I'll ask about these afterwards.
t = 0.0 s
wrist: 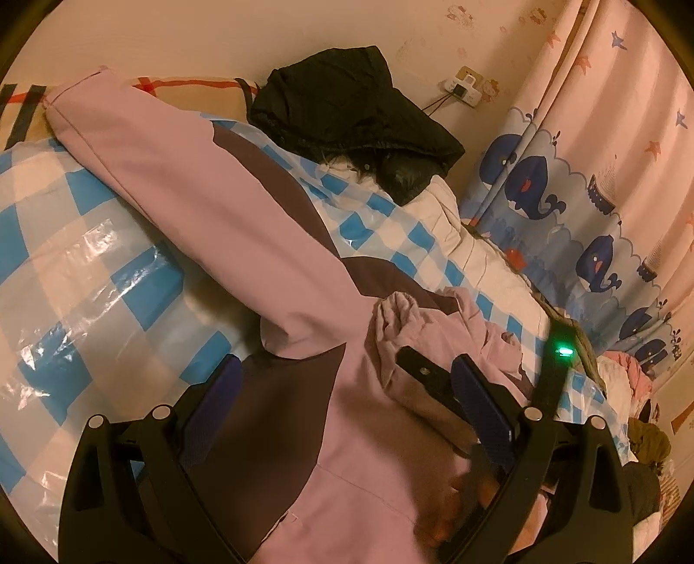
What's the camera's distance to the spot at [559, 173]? About 63.2 cm.
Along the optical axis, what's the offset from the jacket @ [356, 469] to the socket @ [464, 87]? About 51.8 cm.
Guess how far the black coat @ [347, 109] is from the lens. About 51.1 cm.
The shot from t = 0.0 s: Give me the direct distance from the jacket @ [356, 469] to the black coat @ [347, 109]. About 63.8 cm.
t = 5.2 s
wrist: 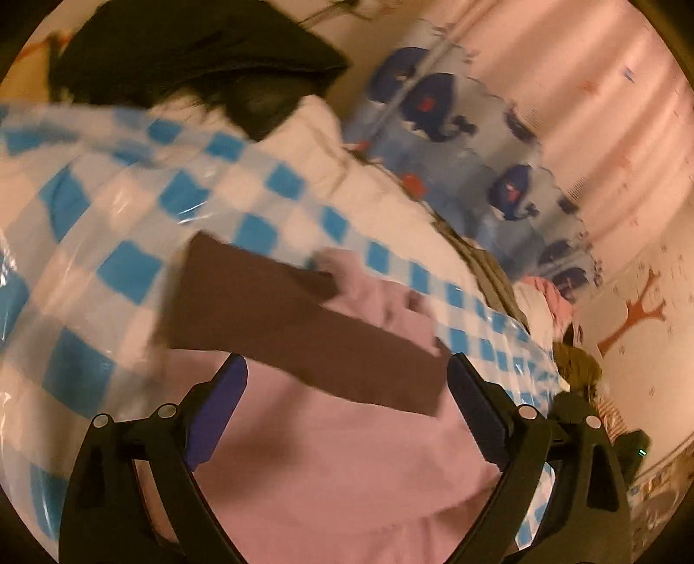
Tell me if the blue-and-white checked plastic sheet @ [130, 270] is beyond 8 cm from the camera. Yes.
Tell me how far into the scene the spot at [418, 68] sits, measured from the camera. About 52.9 cm.
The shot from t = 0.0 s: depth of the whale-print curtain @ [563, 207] About 67.2 cm.
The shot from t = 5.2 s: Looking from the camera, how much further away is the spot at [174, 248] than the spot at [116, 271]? About 5.6 cm.
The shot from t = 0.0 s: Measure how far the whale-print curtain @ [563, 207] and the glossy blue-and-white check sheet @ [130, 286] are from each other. About 108.7 cm.
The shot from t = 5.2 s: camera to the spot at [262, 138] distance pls About 37.8 cm.
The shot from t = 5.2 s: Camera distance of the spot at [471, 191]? About 78.0 cm.
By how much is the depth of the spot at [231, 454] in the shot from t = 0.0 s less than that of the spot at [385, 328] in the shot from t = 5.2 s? 18.5 cm.
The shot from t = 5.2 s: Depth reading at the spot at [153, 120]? About 27.7 cm.
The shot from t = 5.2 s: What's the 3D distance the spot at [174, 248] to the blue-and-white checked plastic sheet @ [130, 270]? About 5.5 cm.
